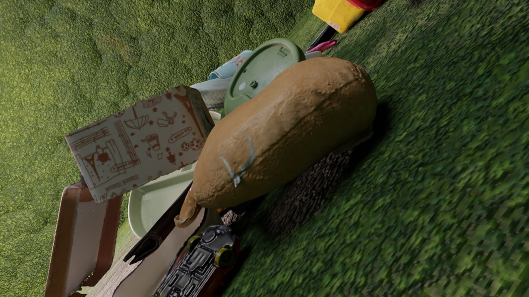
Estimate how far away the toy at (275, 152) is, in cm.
38.5
